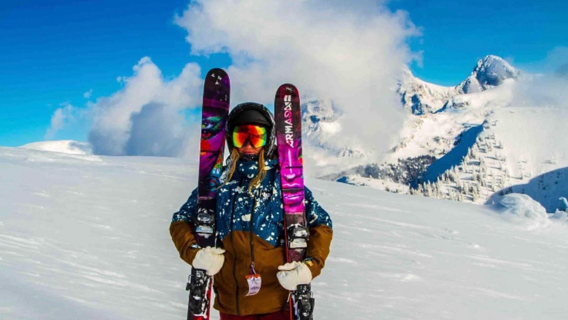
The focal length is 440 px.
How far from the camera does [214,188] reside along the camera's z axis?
3.76m

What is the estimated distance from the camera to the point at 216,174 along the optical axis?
3.96 metres

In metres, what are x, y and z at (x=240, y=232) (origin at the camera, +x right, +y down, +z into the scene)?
(-0.35, 0.58, 3.51)

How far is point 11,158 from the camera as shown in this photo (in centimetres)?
2272

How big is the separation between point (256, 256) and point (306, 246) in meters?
0.43

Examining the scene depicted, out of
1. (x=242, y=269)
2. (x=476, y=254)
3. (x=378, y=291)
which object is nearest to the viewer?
(x=242, y=269)

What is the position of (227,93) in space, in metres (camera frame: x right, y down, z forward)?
(-0.58, -0.68, 4.46)

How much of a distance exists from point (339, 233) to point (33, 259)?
10505 mm

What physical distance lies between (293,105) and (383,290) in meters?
7.48

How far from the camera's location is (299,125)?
4.27 metres

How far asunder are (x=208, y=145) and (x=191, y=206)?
607 millimetres

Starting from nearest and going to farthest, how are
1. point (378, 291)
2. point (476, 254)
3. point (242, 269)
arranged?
point (242, 269), point (378, 291), point (476, 254)

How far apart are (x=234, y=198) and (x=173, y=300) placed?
4702mm

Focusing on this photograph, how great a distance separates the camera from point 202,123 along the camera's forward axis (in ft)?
14.1

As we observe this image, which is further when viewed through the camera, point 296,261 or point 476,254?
point 476,254

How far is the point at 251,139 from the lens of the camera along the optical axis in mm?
3832

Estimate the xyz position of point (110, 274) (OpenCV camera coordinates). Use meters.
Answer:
(-3.37, 2.23, 8.52)

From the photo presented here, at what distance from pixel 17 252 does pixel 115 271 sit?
1846 mm

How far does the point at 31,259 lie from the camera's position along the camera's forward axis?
324 inches

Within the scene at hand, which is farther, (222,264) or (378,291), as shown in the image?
(378,291)

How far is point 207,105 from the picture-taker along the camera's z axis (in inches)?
172

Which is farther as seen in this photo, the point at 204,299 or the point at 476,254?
the point at 476,254

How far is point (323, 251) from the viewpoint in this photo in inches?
144
